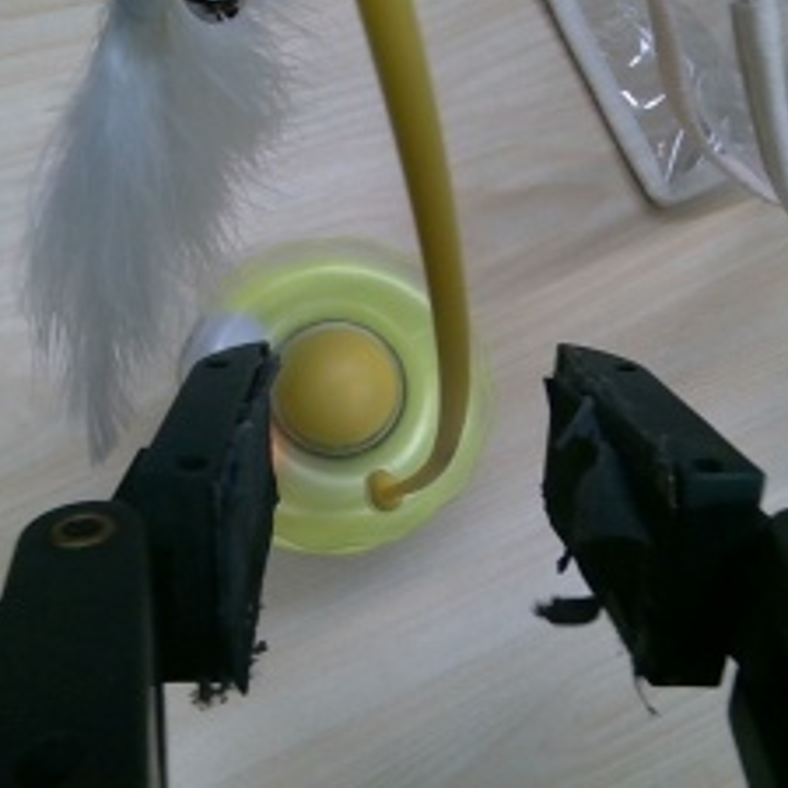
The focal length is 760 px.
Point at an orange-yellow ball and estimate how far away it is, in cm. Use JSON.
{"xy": [337, 383], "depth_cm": 19.7}
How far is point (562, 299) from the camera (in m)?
0.281
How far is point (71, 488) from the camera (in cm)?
24.4
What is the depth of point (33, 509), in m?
0.241
